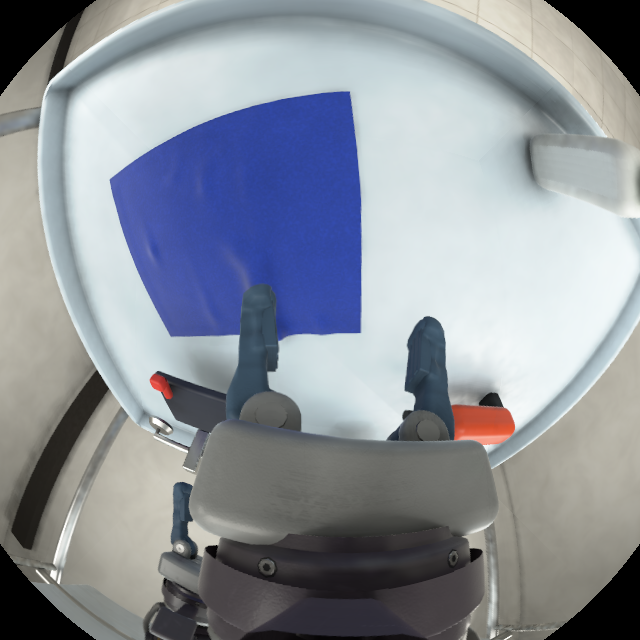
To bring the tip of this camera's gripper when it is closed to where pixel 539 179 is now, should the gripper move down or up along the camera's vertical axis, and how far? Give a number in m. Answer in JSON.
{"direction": "up", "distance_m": 0.124}

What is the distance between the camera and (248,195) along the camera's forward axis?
18.0 cm

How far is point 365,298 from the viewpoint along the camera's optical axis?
0.762 ft

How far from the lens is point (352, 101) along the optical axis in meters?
0.127

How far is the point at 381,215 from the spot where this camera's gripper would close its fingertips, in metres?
0.113

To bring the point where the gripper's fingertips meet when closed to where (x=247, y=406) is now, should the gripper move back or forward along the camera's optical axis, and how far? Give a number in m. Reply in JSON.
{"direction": "back", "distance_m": 0.059}

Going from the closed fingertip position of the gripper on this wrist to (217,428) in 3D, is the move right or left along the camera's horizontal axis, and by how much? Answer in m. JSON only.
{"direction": "left", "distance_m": 0.036}

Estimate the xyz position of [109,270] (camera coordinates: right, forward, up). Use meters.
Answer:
(-0.305, 0.239, 0.072)

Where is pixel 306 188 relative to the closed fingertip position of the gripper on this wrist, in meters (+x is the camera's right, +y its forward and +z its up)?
(-0.025, 0.053, 0.108)

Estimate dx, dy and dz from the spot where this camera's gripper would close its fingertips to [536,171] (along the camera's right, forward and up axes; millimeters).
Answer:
(179, -8, 130)

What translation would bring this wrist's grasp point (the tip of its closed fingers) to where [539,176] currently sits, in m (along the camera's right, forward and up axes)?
(0.180, -0.008, 0.125)

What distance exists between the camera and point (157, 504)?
3.367 feet

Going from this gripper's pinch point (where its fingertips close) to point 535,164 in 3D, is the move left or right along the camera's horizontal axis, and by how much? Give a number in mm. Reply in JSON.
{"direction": "right", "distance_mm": 177}

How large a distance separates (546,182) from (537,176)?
0.040ft

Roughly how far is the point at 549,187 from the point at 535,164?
0.024m

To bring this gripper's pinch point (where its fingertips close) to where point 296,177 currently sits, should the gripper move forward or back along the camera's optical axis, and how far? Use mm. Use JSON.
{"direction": "forward", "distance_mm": 48}

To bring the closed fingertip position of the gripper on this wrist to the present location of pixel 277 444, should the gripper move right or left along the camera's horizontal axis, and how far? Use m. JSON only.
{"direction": "left", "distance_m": 0.023}

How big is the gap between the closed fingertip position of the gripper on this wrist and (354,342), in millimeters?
150

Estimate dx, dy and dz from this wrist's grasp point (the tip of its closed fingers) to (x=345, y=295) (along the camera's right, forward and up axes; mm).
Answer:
(11, 109, 22)
